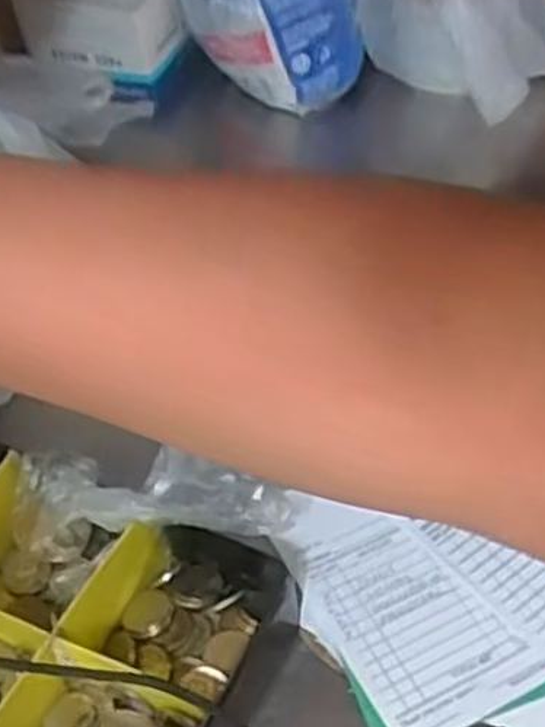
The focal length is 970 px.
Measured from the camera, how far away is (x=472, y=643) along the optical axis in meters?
0.42

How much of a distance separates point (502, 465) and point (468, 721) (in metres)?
0.22

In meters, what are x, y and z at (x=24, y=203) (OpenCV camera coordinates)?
(-0.055, -0.035, 0.228)

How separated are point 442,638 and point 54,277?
0.909ft

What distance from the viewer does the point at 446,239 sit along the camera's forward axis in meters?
0.23

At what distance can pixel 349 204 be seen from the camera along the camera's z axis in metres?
0.23

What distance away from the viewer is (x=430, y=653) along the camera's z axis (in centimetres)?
42.4

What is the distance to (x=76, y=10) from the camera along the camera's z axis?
0.70 m

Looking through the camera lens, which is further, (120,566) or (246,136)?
(246,136)

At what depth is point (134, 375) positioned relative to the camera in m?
0.23

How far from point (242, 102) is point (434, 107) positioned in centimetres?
13.7

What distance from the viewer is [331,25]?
678mm

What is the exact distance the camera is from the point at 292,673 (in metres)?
0.43

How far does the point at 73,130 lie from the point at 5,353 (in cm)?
37.5

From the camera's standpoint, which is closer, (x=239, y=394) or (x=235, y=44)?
(x=239, y=394)

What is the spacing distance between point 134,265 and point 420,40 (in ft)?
1.66

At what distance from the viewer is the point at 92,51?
28.63 inches

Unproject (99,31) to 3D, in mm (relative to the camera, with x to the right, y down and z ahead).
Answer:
(-117, -223, 712)

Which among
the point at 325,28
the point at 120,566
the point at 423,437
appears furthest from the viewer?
the point at 325,28

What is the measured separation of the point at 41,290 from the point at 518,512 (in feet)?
0.41

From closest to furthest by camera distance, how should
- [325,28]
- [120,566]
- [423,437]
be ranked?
[423,437]
[120,566]
[325,28]

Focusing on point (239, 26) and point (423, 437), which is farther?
point (239, 26)

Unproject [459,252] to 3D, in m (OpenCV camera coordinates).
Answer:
(0.044, -0.025, 0.227)
